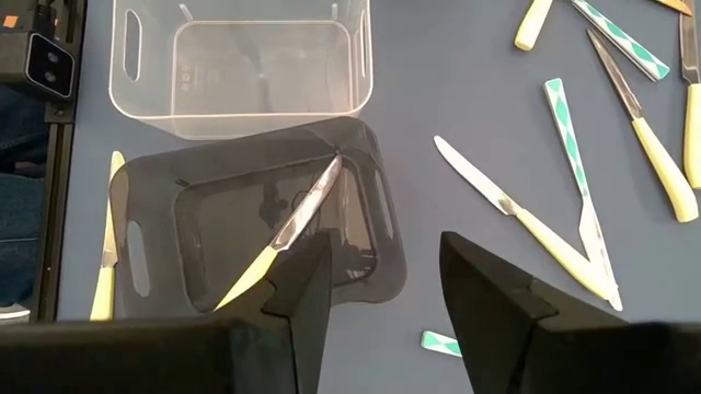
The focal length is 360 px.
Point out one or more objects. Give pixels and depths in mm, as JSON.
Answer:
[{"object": "black tray", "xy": [153, 208], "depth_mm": 326}]

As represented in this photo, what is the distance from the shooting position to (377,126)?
35.7 centimetres

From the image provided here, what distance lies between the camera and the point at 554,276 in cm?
34.3

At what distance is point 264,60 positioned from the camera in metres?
0.360

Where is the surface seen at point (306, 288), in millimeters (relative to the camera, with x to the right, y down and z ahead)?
(-8, 18, 70)

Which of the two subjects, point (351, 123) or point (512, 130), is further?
point (512, 130)

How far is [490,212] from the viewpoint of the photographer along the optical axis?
1.146ft

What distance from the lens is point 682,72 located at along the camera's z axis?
1.226 ft

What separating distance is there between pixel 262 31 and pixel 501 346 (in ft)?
1.224

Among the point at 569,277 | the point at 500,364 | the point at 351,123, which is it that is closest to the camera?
the point at 500,364

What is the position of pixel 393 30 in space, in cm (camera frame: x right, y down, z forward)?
(4.7, -17.3, 37.1)

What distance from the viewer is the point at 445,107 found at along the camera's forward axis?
0.362 metres

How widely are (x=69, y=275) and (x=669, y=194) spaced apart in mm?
580

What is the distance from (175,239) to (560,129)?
0.388 m

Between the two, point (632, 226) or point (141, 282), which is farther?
point (632, 226)

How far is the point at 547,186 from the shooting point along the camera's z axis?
0.355 meters

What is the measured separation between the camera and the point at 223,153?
0.335 metres

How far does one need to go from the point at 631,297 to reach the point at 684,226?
0.092 meters
